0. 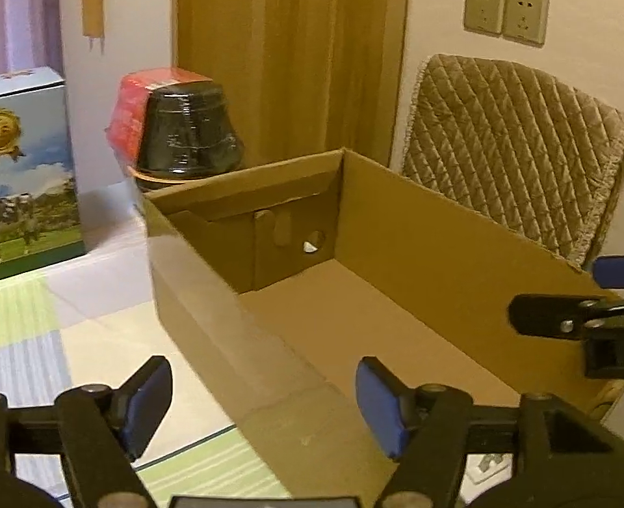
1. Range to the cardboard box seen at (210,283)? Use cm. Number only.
28.5
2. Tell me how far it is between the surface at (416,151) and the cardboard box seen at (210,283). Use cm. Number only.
70.0
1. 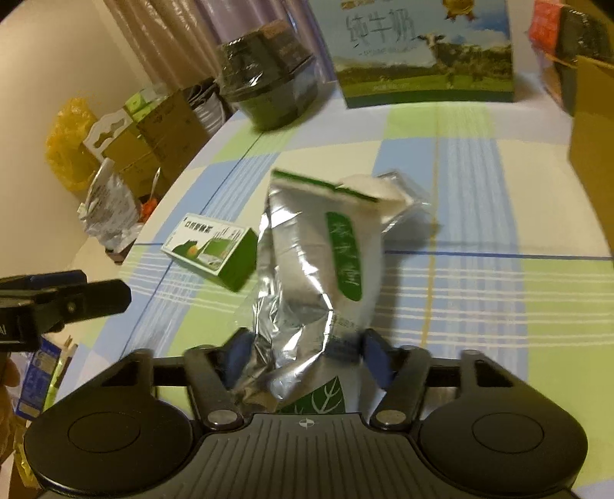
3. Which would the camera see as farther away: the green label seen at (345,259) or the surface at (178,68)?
surface at (178,68)
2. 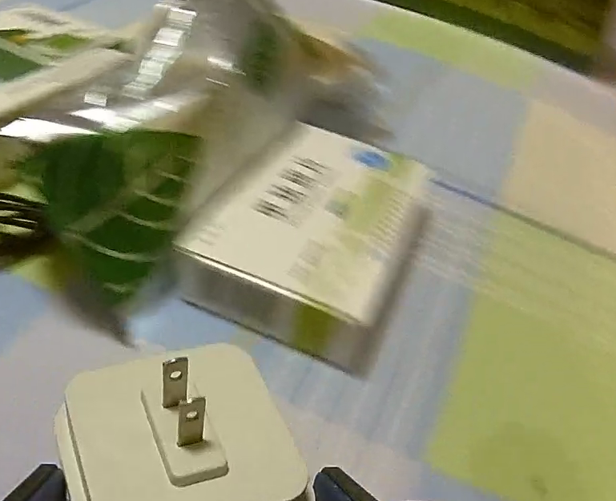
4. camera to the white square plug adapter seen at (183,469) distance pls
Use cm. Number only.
11.8
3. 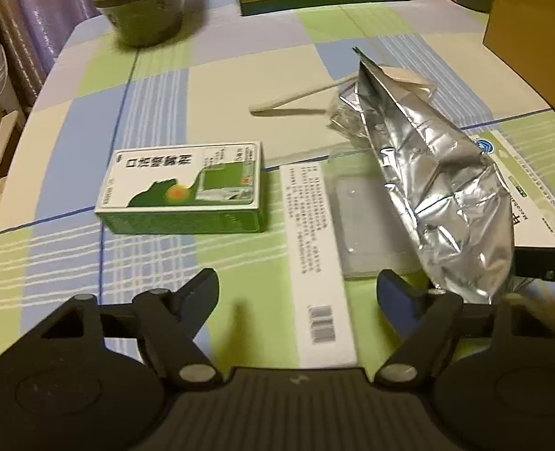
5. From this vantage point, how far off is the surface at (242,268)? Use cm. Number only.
21.5
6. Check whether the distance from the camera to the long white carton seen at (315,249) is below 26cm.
Yes
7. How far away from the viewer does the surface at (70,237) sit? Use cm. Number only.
23.3
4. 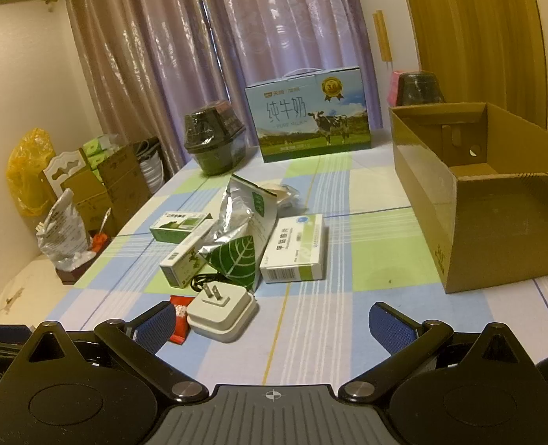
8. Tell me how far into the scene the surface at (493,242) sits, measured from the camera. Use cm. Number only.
22.3
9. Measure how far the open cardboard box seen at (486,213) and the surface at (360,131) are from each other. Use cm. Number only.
48.6
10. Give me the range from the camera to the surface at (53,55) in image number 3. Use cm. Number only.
109.6
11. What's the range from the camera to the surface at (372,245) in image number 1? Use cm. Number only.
15.5
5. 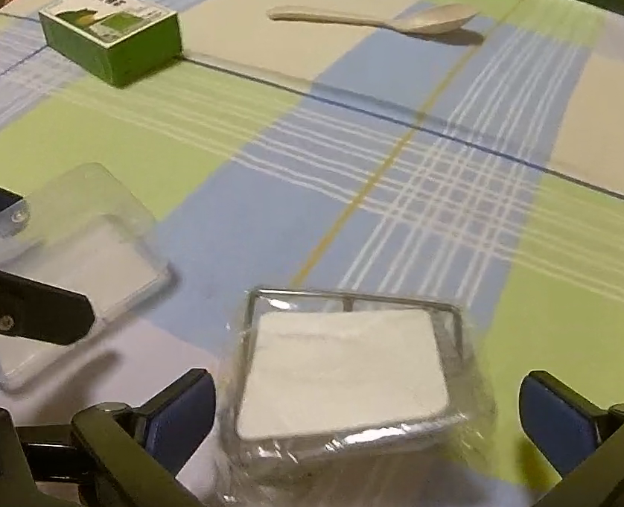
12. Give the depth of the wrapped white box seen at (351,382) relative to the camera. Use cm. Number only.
12.5
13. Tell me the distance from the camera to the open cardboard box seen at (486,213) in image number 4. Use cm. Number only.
21.1
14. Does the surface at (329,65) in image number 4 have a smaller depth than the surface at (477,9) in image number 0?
No
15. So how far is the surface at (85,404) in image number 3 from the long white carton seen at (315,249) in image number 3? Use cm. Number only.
13.7
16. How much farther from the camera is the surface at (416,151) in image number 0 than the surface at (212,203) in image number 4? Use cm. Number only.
29.3
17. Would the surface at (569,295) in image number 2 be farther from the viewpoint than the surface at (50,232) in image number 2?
Yes
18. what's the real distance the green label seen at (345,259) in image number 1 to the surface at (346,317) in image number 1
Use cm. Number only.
3.0
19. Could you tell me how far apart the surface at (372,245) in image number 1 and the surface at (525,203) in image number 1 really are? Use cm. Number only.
17.5
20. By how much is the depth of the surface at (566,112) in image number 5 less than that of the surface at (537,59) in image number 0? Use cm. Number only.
41.2
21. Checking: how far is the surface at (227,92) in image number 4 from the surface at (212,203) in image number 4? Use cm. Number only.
117.9
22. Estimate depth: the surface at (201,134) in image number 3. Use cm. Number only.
28.2
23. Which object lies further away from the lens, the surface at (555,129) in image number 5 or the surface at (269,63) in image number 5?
surface at (269,63) in image number 5
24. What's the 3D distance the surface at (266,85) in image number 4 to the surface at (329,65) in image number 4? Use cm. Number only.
97.3
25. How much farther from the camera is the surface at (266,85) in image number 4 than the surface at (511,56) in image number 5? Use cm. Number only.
27.7
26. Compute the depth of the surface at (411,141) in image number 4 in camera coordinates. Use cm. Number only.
34.2
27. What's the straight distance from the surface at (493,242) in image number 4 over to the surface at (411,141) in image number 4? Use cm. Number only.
17.3
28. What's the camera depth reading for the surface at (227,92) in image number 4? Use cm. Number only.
154.7
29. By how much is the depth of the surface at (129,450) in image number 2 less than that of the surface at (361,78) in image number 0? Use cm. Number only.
77.4
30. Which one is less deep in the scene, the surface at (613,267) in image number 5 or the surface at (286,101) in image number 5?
surface at (613,267) in image number 5
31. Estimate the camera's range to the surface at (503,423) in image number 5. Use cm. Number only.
17.5
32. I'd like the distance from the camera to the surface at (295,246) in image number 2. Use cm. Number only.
21.9
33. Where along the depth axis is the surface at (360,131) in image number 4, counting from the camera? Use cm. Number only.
65.1
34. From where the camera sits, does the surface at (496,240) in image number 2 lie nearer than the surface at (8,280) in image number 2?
No
